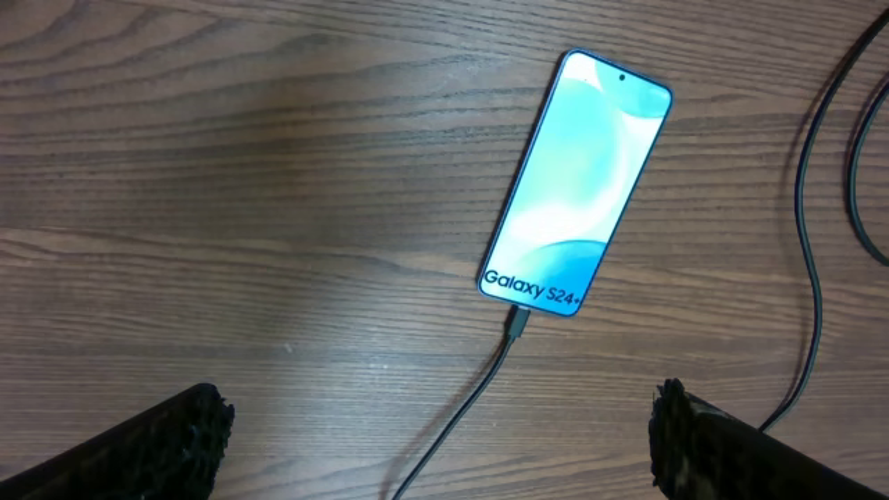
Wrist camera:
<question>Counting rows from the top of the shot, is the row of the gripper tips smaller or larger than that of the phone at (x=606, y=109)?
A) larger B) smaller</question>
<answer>A) larger</answer>
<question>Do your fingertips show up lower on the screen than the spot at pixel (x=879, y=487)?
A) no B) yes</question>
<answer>A) no</answer>
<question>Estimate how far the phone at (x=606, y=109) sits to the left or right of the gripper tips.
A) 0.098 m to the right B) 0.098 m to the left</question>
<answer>A) 0.098 m to the right</answer>
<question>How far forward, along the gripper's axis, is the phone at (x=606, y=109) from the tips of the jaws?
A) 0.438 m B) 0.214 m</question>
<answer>B) 0.214 m</answer>
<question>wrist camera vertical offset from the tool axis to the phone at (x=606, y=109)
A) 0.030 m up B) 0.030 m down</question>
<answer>A) 0.030 m up</answer>
